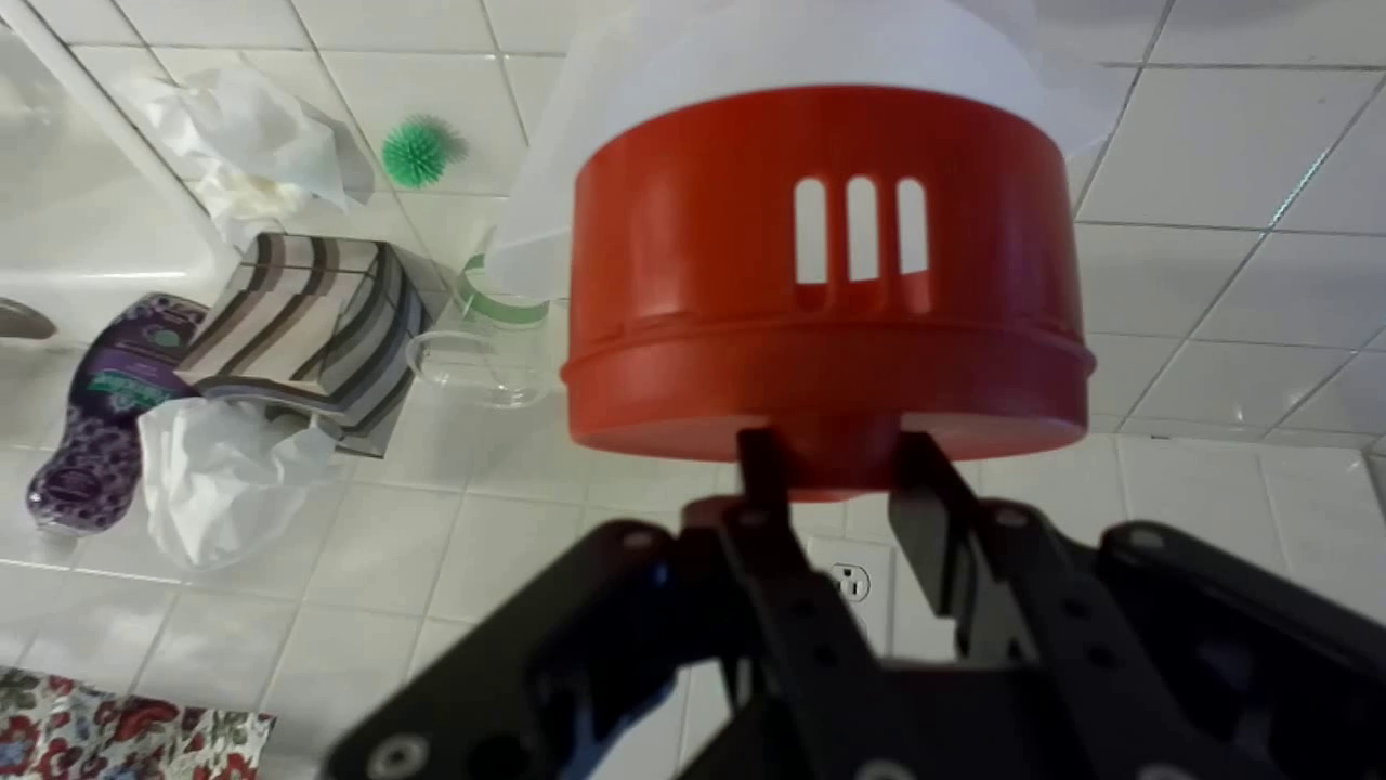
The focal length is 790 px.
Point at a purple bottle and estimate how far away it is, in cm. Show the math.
Position in the image: (109, 418)
Endpoints: (49, 526), (186, 300)
Apparent size = √((186 - 49)² + (526 - 300)²) = 264 px
Physical size ≈ 21.3 cm
Depth = focal length × physical size / apparent size = 790 × 21.3 / 264 = 63.7 cm
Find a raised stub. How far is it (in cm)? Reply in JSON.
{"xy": [838, 476], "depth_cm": 15.0}
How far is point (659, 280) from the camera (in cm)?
14.6
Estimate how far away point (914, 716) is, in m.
0.078
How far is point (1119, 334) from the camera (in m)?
0.572
